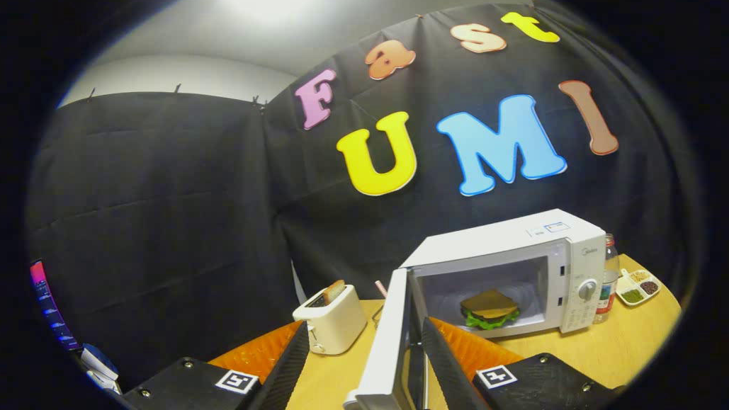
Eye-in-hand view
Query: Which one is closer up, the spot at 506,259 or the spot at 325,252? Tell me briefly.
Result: I'd say the spot at 506,259.
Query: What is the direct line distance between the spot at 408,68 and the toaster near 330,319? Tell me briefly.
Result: About 98.6 cm apart.
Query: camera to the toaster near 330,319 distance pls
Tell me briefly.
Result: Estimated at 48.6 cm.
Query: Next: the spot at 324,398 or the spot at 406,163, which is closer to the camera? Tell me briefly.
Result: The spot at 324,398.
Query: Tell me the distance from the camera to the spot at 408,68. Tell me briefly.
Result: The spot at 408,68 sits about 73.7 cm away.
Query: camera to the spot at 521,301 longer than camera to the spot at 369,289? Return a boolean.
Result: False
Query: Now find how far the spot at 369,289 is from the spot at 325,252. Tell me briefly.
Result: Just about 26.5 cm.
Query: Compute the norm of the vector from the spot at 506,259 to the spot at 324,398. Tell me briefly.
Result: Straight line: 47.7 cm.
